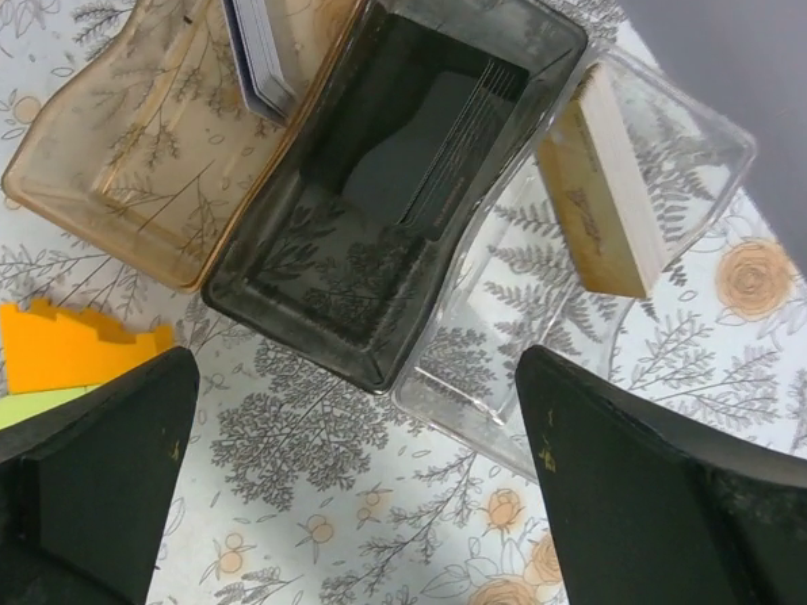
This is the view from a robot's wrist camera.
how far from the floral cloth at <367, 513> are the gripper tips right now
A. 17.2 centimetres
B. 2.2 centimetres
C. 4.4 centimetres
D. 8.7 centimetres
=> A.
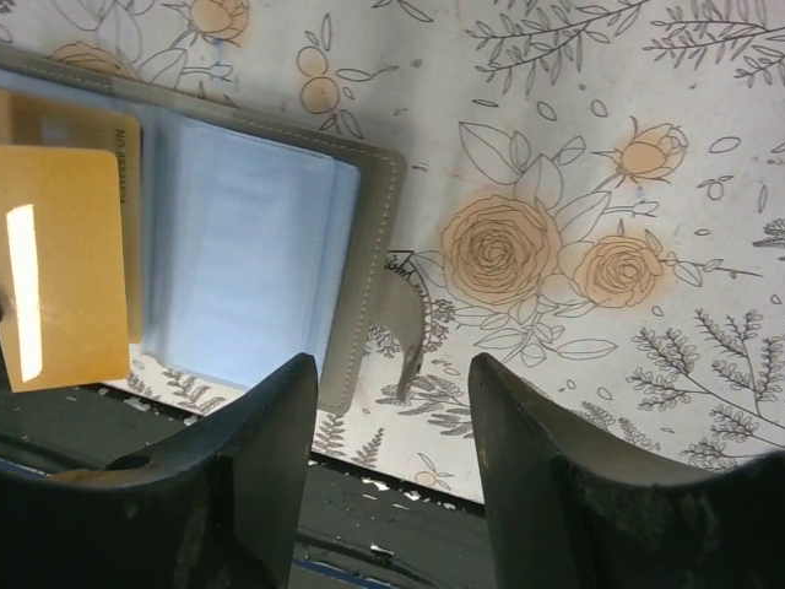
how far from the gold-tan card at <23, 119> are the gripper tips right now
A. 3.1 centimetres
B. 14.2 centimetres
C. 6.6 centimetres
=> B.
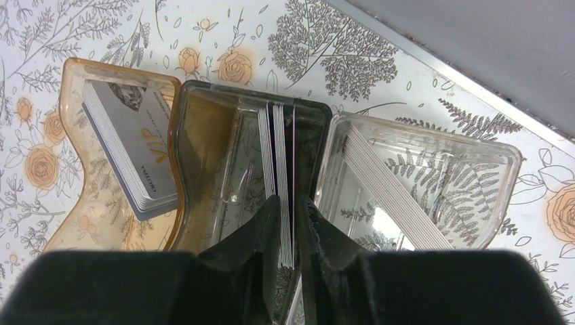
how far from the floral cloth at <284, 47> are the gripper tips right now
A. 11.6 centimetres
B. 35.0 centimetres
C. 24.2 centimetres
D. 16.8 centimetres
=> A.
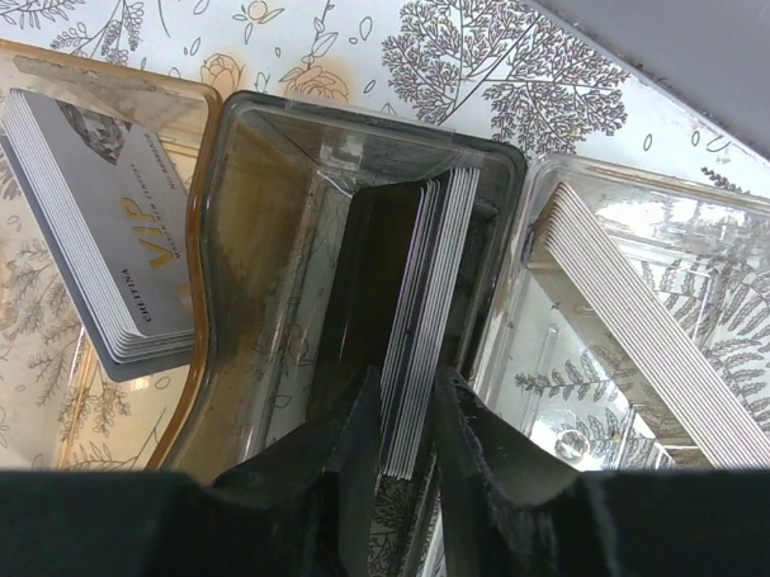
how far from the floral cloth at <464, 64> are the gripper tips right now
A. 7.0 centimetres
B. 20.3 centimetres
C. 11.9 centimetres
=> C.
